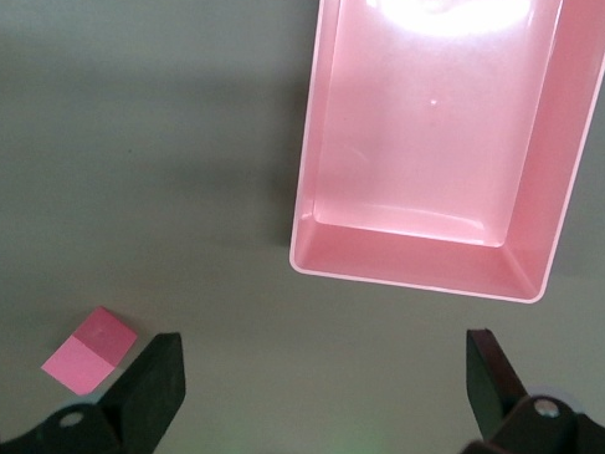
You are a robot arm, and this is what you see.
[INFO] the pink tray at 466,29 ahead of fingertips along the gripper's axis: 334 mm
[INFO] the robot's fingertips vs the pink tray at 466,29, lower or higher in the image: lower
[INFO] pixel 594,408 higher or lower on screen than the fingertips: lower
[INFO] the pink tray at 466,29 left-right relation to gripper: right
